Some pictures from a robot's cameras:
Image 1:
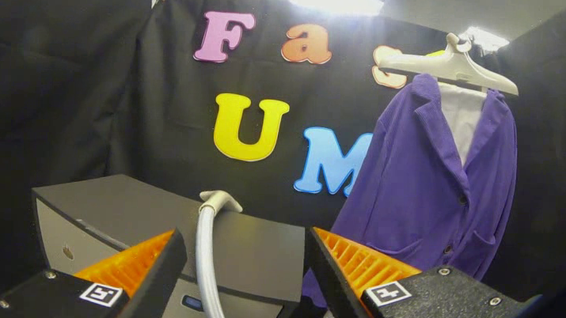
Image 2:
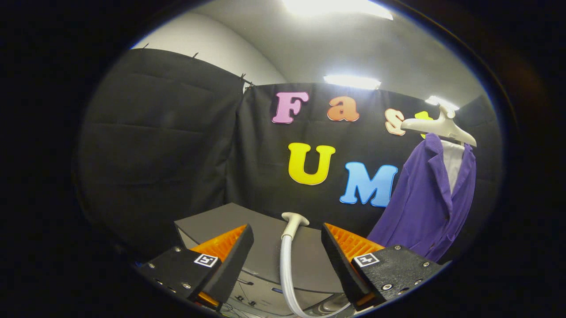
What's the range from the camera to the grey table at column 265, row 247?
0.303 m
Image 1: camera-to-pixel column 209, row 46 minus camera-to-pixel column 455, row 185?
0.558 m
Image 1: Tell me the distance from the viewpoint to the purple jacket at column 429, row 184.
0.446 m
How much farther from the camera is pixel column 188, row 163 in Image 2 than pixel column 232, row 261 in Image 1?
0.380 m
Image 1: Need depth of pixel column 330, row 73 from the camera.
1.016 m
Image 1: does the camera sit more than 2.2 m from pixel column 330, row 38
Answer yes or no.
No
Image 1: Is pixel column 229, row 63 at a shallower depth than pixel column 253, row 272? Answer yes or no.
No
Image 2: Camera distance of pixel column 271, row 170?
0.937 m
